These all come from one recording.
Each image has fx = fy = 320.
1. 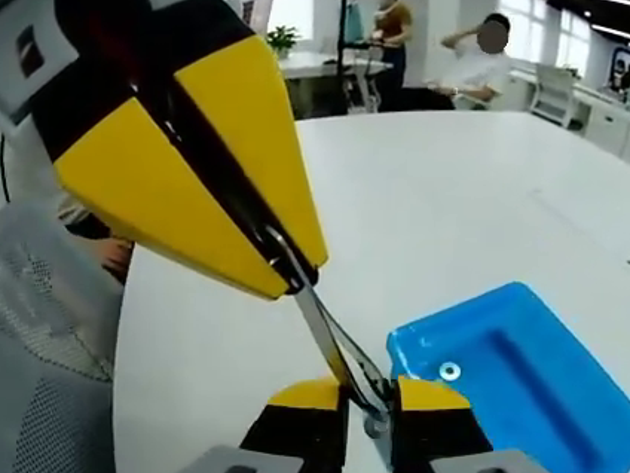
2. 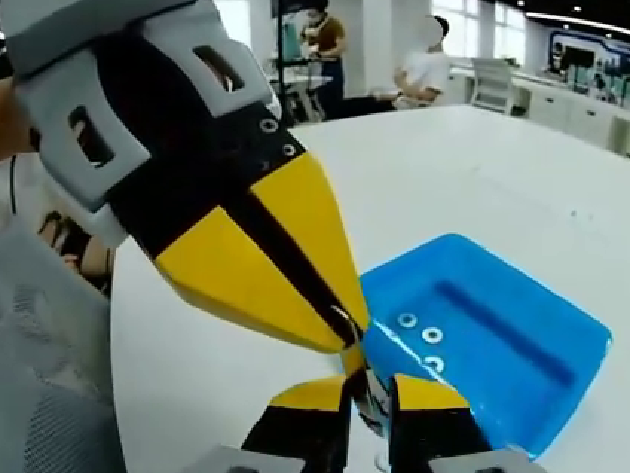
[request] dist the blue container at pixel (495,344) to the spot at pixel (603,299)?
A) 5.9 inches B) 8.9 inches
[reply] A) 5.9 inches
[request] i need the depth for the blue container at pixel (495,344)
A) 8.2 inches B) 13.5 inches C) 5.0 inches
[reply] A) 8.2 inches
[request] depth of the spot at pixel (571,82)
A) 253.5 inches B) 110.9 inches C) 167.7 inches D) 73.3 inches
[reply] B) 110.9 inches
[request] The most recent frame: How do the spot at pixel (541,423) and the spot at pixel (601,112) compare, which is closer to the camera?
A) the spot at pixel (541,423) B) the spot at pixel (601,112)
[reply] A) the spot at pixel (541,423)
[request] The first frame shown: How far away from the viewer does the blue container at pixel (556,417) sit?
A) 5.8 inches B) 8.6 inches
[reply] A) 5.8 inches
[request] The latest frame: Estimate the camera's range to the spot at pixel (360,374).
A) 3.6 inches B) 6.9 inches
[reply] A) 3.6 inches
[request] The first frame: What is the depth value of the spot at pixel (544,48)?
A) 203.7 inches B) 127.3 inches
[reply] B) 127.3 inches
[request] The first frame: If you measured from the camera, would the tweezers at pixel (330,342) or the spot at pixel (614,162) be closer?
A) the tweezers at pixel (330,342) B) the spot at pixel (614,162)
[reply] A) the tweezers at pixel (330,342)
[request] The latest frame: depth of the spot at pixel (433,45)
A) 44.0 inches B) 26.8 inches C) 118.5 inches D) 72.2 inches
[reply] D) 72.2 inches
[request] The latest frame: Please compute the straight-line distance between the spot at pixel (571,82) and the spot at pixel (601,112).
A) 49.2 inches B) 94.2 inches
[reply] B) 94.2 inches
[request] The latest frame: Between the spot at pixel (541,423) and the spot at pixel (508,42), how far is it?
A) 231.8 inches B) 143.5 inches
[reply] A) 231.8 inches
